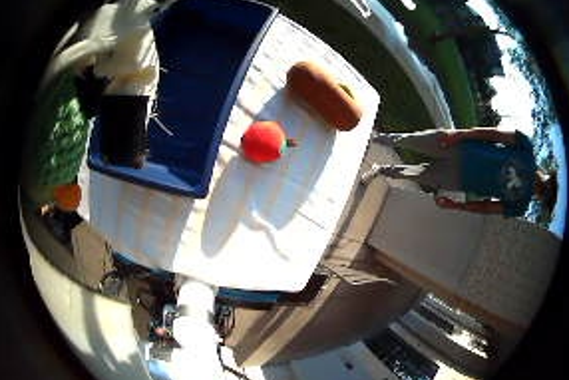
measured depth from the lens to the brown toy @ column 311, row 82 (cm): 26.1
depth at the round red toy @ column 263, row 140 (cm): 24.9
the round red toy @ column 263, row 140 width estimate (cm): 8.4
